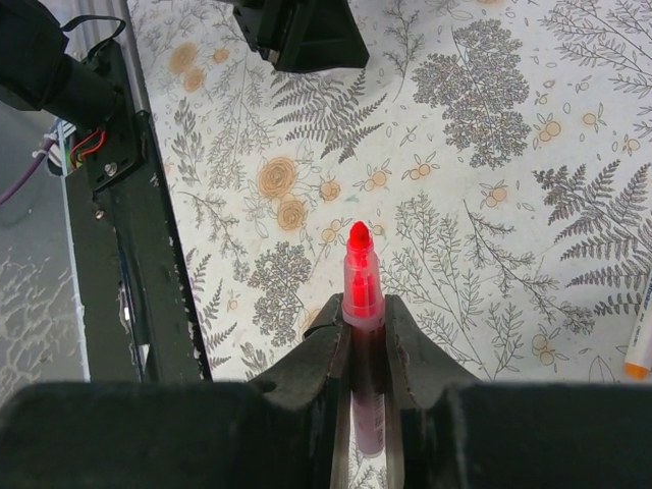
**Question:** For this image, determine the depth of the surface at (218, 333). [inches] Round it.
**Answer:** 15 in

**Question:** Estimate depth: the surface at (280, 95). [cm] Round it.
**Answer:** 42 cm

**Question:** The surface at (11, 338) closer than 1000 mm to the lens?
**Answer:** Yes

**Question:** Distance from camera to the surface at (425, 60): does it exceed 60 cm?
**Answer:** No

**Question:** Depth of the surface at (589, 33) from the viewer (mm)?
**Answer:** 303 mm

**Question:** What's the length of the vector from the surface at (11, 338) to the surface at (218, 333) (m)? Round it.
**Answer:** 0.27 m

